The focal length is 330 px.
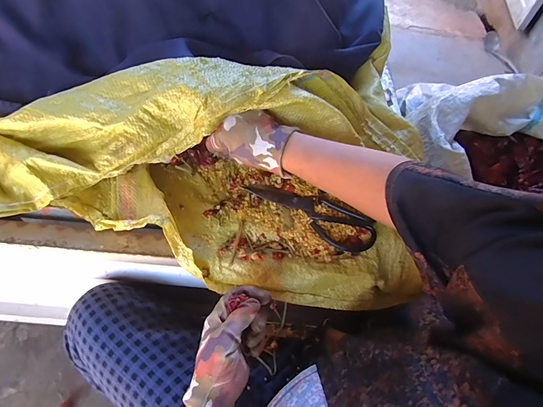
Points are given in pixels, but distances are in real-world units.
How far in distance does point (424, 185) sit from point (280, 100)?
0.704 ft

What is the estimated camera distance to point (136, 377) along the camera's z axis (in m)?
0.397

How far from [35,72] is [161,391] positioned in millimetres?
491

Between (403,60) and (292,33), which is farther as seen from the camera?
(403,60)

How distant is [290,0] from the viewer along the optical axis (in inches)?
19.69

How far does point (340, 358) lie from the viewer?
14.78 inches

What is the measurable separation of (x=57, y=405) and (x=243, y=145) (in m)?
0.865

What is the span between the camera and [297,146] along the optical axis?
1.331ft

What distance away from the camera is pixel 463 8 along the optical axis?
6.700ft

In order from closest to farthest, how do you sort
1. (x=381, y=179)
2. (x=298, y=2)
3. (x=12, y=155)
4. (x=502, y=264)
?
(x=502, y=264), (x=381, y=179), (x=12, y=155), (x=298, y=2)

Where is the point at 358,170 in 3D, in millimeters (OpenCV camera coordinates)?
(93, -35, 350)

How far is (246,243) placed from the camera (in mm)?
444

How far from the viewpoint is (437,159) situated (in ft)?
1.813

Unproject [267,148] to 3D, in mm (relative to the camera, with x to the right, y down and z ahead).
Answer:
(-6, -70, 412)

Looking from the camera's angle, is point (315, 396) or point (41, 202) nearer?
point (315, 396)

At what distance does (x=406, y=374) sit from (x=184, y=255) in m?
0.277

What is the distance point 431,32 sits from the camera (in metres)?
1.760

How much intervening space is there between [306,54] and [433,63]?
1.301 meters

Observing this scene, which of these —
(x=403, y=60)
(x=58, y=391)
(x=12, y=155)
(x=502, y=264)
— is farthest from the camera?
(x=403, y=60)

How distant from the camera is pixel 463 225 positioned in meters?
0.276

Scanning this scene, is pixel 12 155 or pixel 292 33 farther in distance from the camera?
pixel 292 33

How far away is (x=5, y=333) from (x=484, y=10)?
8.640ft

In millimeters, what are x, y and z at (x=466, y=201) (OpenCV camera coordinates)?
(161, -1, 272)
